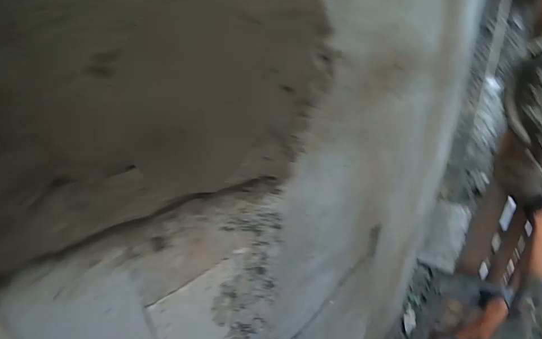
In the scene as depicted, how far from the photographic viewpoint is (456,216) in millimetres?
2422

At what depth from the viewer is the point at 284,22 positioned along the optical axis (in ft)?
1.60

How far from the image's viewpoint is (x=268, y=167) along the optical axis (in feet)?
1.92

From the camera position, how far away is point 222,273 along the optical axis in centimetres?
60.1

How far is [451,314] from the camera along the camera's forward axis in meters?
1.03

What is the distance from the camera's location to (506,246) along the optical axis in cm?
86.0
